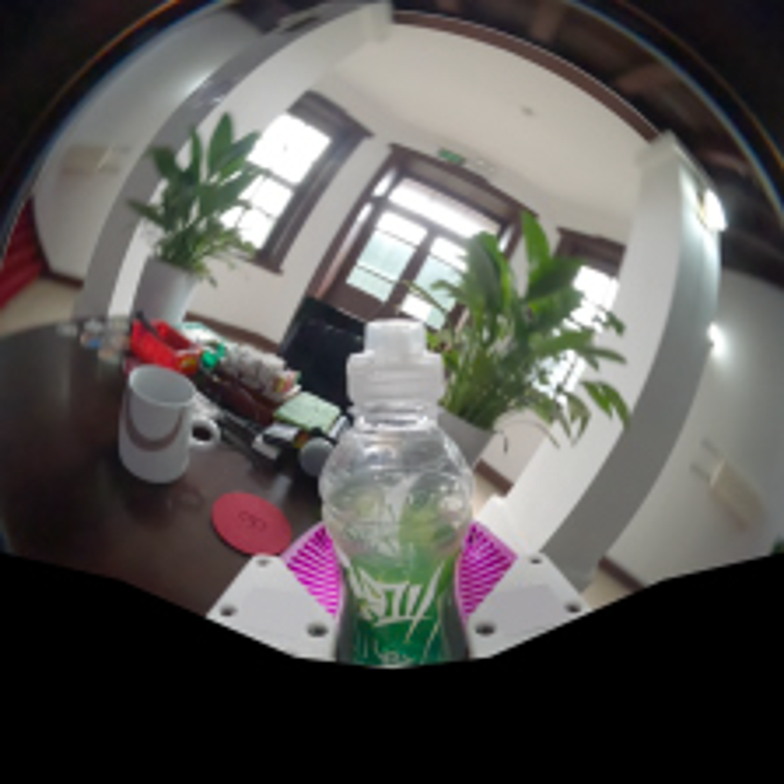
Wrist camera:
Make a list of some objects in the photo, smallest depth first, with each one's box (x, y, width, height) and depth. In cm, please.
- white mug: [119, 364, 101, 119], 20.9 cm
- red round coaster: [214, 494, 76, 62], 26.3 cm
- red plastic bag: [130, 318, 73, 56], 38.5 cm
- green potted plant: [130, 116, 132, 206], 45.9 cm
- green potted plant: [410, 214, 220, 252], 51.9 cm
- window: [224, 94, 144, 179], 261.2 cm
- window: [546, 228, 77, 164], 272.2 cm
- window: [308, 147, 217, 182], 332.4 cm

